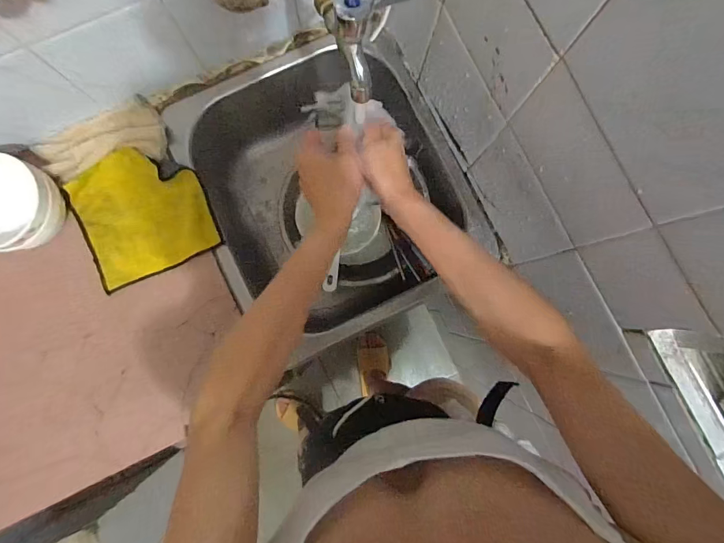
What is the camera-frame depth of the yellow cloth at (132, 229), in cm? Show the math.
Opposite edges: (115, 151), (166, 271)
Physical size across the view ≈ 18.1 cm
Size in the image = √((166 - 115)² + (271 - 151)²) = 130 px
Focal length ≈ 390 px
Distance = focal length × physical size / size in the image = 390 × 18.1 / 130 = 54.3 cm
